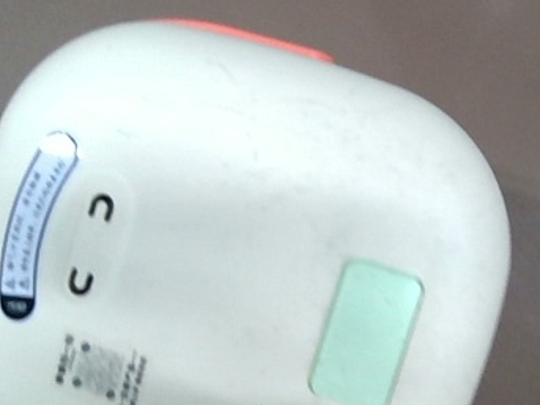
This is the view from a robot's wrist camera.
Point to a cooker. 229,263
Is it the point at 512,289 or the point at 0,11 that's farther from the camera? The point at 0,11 is further away.
How far is the point at 485,267 from where the picture was taken? No need to be exact. About 189 mm.
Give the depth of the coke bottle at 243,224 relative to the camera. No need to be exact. I don't see any coke bottle in this image.
